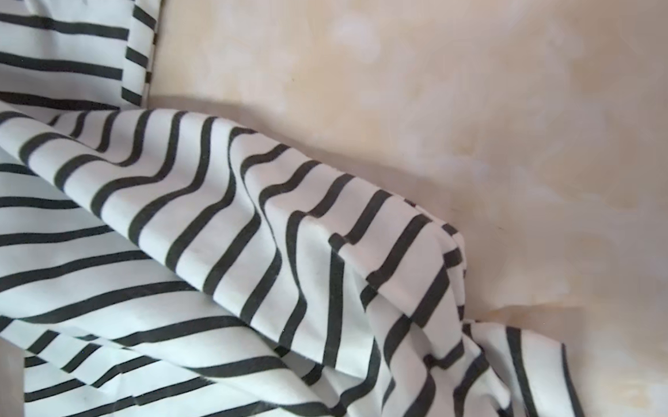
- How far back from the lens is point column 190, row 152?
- 19.0 cm.
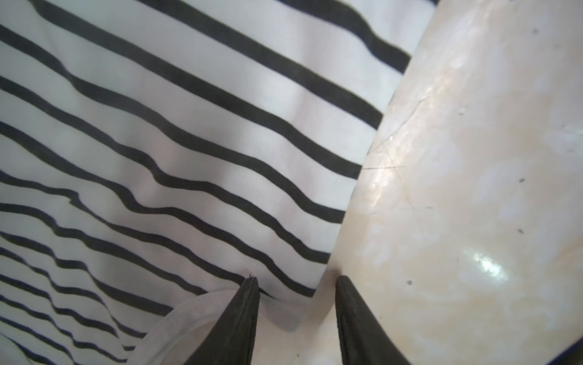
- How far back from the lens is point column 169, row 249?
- 9.8 cm.
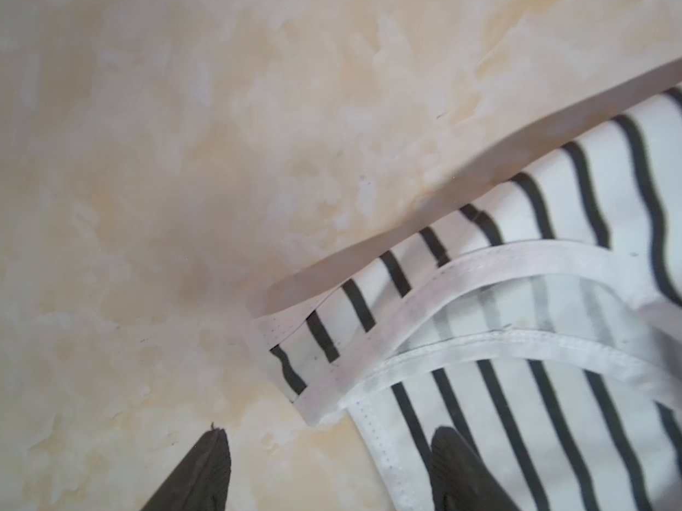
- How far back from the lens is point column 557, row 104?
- 14.0 cm.
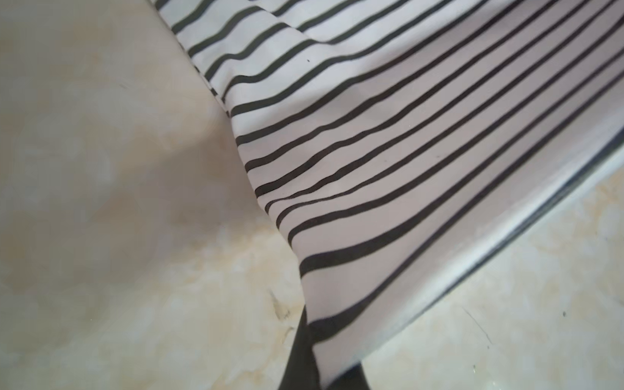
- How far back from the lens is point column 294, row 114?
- 16.6 cm.
